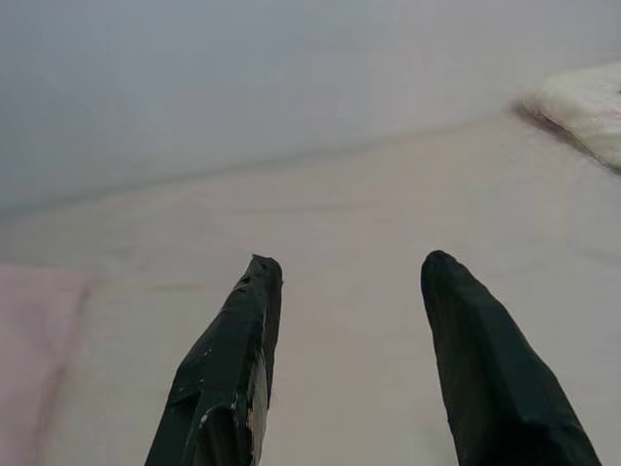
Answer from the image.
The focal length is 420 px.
Query: the depth at the blanket @ x=590, y=111 in inches? No need to be exact. Return JSON.
Result: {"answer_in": 32}
Query: the depth at pixel x=471, y=279 in inches? No need to be exact. Return JSON.
Result: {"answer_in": 3}
Query: the depth at pixel x=254, y=370 in inches? No need to be exact. Return JSON.
Result: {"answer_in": 3}
Query: the depth at pixel x=226, y=163 in inches? No need to be exact. Return JSON.
Result: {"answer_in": 34}
Query: the depth at pixel x=140, y=164 in inches? No need to be exact. Return JSON.
Result: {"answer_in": 33}
Query: the depth at pixel x=539, y=23 in inches? No need to be exact. Return JSON.
Result: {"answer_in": 35}
